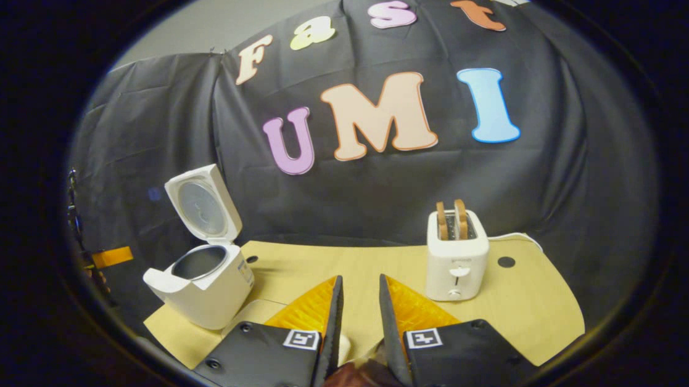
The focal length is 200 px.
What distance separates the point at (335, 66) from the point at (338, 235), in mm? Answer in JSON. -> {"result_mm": 773}
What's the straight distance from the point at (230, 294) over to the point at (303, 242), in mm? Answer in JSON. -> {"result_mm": 527}
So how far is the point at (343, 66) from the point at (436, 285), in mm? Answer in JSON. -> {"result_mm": 821}
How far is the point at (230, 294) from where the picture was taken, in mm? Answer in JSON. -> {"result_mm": 368}
